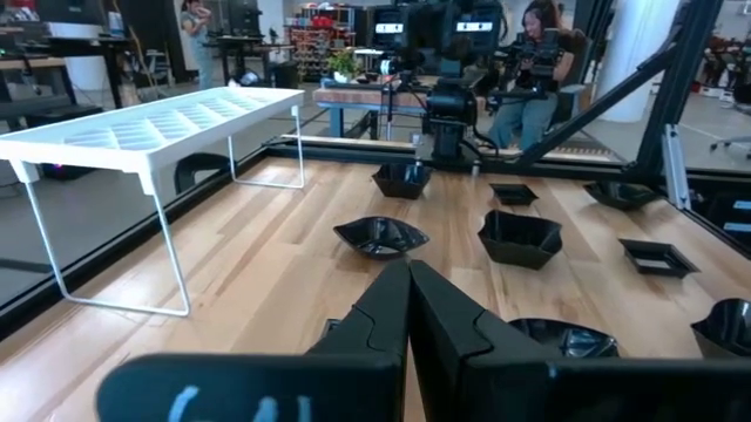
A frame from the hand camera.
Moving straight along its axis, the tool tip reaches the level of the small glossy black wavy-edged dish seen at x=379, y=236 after 13.1 in.
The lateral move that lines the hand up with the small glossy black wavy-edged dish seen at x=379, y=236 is 0.4 in to the left.
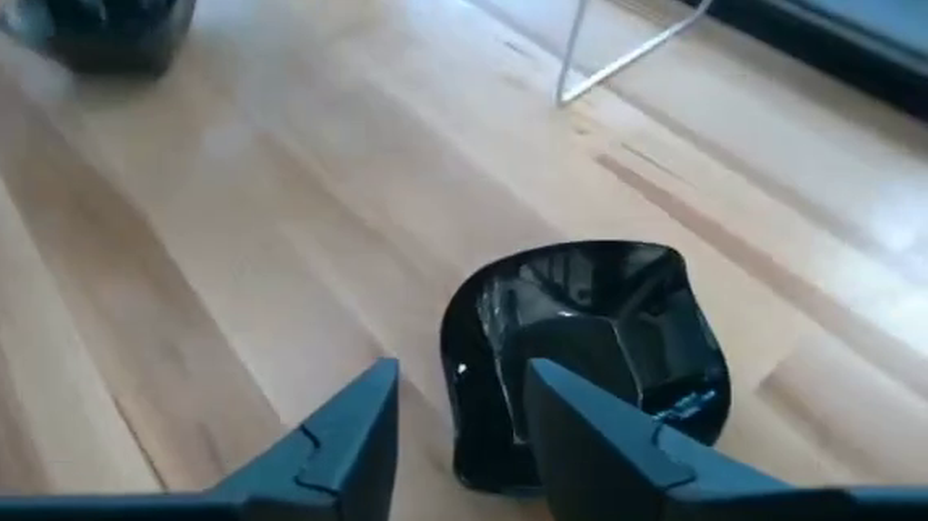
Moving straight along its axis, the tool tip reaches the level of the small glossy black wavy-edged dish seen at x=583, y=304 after 1.9 in.
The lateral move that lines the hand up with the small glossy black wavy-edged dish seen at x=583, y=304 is 1.5 in to the right.
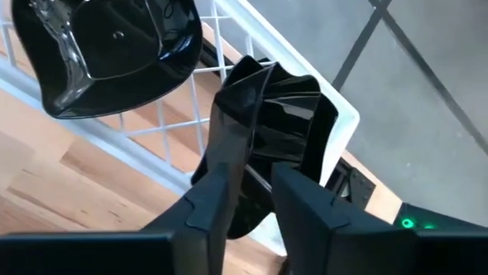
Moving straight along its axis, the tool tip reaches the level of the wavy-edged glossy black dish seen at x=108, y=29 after 2.5 in.
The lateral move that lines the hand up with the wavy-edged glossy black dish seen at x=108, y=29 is 3.1 in to the left.
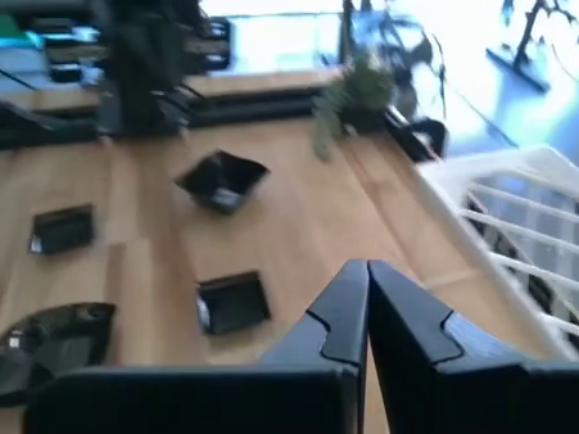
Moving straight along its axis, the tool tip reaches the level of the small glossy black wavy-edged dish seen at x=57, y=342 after 7.5 in.
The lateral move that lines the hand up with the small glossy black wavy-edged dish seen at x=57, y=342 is 9.6 in to the left.
